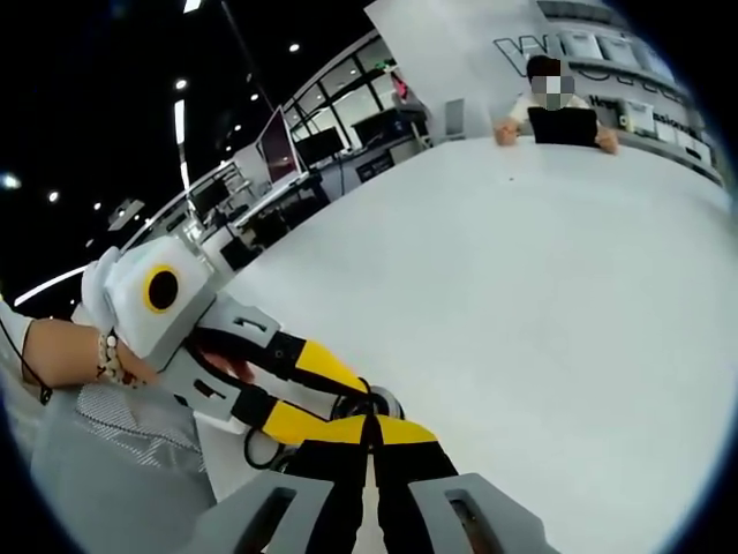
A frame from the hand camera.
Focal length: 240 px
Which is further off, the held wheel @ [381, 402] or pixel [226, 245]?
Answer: Pixel [226, 245]
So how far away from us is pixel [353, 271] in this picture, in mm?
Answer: 309 millimetres
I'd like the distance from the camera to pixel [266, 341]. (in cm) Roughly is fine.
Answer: 15 centimetres
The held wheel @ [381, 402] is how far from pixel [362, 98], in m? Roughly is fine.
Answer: 3.88 metres
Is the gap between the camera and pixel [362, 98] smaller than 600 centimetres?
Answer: Yes
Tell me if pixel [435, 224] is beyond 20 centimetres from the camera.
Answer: Yes
